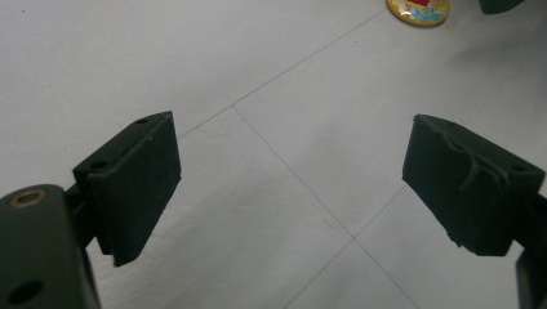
Work out how far the point at column 107, row 26 is from the point at column 382, row 135. In cm, please. Format: JSON
Answer: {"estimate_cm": 17.6}
Compute the depth of the point at column 421, row 269 in camera coordinates. In cm, please. Format: JSON
Answer: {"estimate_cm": 12.4}
So how far is the point at column 427, row 149 from the point at column 347, row 39? In cm, please. Format: JSON
Answer: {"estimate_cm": 12.8}
Estimate the camera's range to the point at column 107, row 26. In cm, please. Format: JSON
Answer: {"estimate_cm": 17.0}
How long would a straight line from the point at column 65, row 43 to the point at column 421, row 269 be? In cm, please. Format: JSON
Answer: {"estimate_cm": 22.4}
Is it more than 10cm from the camera to the point at column 52, row 143? Format: JSON
Answer: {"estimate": true}
What is the distance between the camera and the point at column 427, row 149? In cm, please. Format: JSON
Answer: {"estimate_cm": 7.7}
